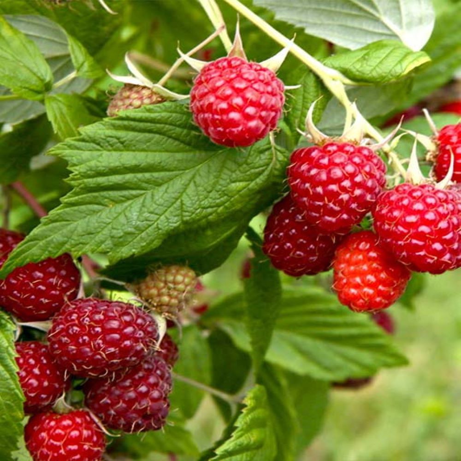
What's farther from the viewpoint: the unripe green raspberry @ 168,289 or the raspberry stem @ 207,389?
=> That would be the raspberry stem.
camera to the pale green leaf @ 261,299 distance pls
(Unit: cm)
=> I'd estimate 28 centimeters.
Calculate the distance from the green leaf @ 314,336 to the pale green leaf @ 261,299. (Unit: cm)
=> Straight line: 8 centimeters.
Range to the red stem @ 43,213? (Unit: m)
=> It's roughly 0.29 meters from the lens.
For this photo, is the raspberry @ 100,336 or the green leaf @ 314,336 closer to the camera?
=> It looks like the raspberry is nearer.
